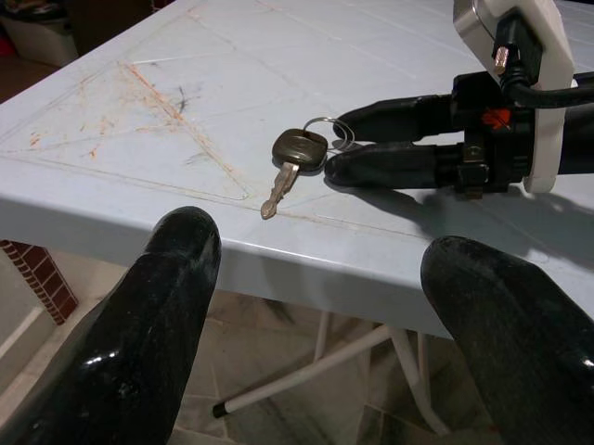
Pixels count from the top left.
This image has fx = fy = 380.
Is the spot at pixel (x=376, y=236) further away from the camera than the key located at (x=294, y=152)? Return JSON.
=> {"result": false}
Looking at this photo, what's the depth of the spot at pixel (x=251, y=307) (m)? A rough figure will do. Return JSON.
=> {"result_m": 0.95}
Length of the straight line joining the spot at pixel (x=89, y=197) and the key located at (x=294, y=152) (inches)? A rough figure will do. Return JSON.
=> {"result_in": 5}
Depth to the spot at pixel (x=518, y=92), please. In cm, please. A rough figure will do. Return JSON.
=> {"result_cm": 12}
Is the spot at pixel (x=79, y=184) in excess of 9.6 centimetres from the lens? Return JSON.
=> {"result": true}
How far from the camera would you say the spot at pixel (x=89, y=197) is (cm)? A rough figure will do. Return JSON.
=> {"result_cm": 20}
